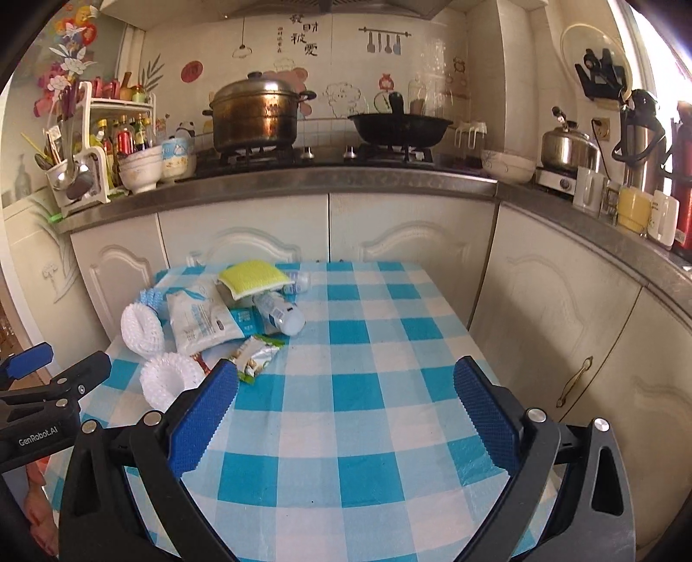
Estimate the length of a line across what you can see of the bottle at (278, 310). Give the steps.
Actual size ≈ 3.8 cm
Edges: (270, 323), (286, 300)
Size in the image = √((286 − 270)² + (323 − 300)²) = 28 px
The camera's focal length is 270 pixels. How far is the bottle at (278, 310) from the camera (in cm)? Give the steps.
Depth = focal length × actual size ÷ size in the image = 270 × 3.8 ÷ 28 = 36.6 cm
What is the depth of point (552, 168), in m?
0.529
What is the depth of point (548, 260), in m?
0.409
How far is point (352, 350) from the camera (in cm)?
35.0
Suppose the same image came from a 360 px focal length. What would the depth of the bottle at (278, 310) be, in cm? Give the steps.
Depth = focal length × actual size ÷ size in the image = 360 × 3.8 ÷ 28 = 48.9 cm
